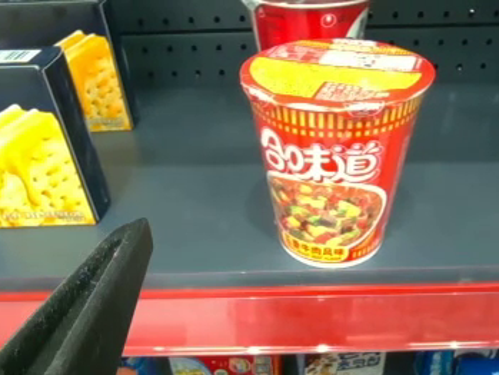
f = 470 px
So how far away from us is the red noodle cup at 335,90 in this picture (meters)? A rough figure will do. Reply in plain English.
The camera is separated from the red noodle cup at 335,90 by 0.20 m.
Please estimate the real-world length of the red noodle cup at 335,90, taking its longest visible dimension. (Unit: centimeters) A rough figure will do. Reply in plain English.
The longest side of the red noodle cup at 335,90 is approximately 11 cm.
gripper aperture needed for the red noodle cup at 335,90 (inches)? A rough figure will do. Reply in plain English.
Measured across, the red noodle cup at 335,90 comes to 3 in.
